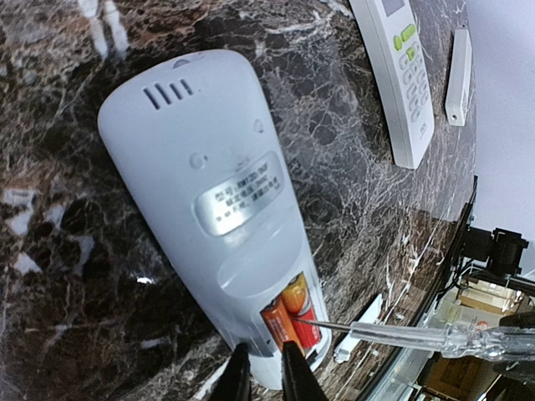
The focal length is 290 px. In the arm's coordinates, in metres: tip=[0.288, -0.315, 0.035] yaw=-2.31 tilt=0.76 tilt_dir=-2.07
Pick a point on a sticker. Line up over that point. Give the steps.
Sticker: at (227, 205)
Where the gripper would land: (232, 328)
Offset right in the picture ≈ -0.014 m
Offset up in the picture ≈ 0.058 m
Picture right, in the arm's axes = (cos(yaw), sin(yaw)) = (cos(-2.31), sin(-2.31)) = (-0.674, -0.739)
Picture up, in the arm's axes = (-sin(yaw), cos(yaw)) = (0.739, -0.674)
Move = offset right · picture right + offset up · picture up = -0.014 · (-0.674, -0.739) + 0.058 · (0.739, -0.674) = (0.052, -0.029) m
Goal = tip + move = (0.288, -0.315) + (0.052, -0.029) = (0.340, -0.344) m
Distance to move = √(0.052² + (-0.029)²) = 0.060 m
Lined up before the move (within 0.02 m)? 0.060 ≥ 0.02, so no
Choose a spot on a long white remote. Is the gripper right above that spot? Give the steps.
Long white remote: at (385, 21)
Where the gripper would land: (232, 328)
Offset right in the picture ≈ 0.086 m
Offset up in the picture ≈ 0.134 m
Picture right, in the arm's axes = (cos(yaw), sin(yaw)) = (cos(-2.31), sin(-2.31)) = (-0.674, -0.739)
Picture up, in the arm's axes = (-sin(yaw), cos(yaw)) = (0.739, -0.674)
Move = offset right · picture right + offset up · picture up = 0.086 · (-0.674, -0.739) + 0.134 · (0.739, -0.674) = (0.041, -0.154) m
Goal = tip + move = (0.288, -0.315) + (0.041, -0.154) = (0.329, -0.469) m
Distance to move = √(0.041² + (-0.154)²) = 0.159 m
Lined up (within 0.02 m)? 0.159 ≥ 0.02, so no
